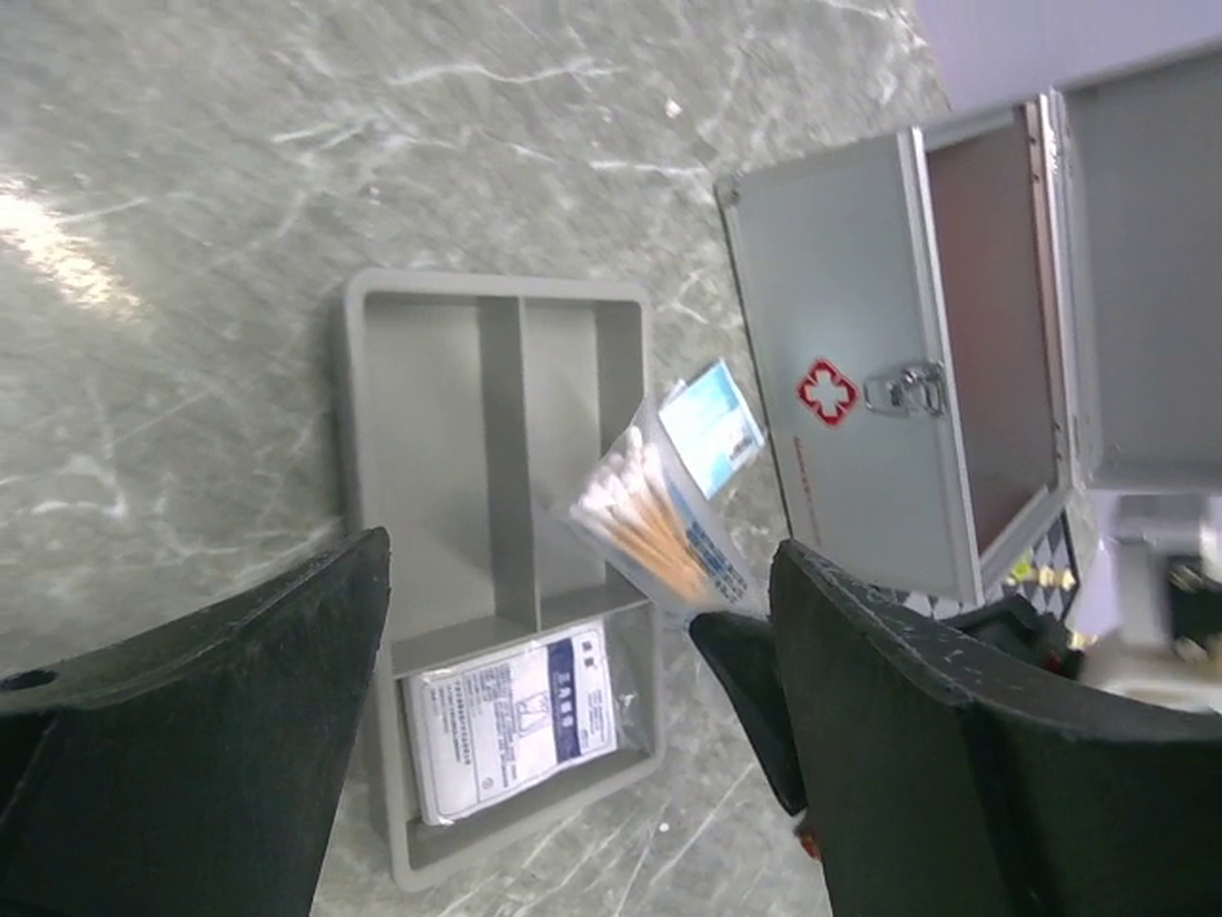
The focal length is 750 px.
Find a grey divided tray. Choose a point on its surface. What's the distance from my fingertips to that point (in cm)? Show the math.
Where the fingertips would meet: at (578, 552), depth: about 14.9 cm
Grey divided tray: at (489, 386), depth: about 32.5 cm
Forward = object depth - fingertip depth = 32.5 - 14.9 = 17.6 cm
Right of the fingertips: about -4.6 cm
Down from the fingertips: about -5.1 cm
Total distance = sqrt(forward^2 + right^2 + down^2) = sqrt(17.6^2 + (-4.6)^2 + (-5.1)^2) = 18.9 cm
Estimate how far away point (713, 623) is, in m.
0.293
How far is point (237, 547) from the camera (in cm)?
26.9
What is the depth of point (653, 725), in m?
0.365
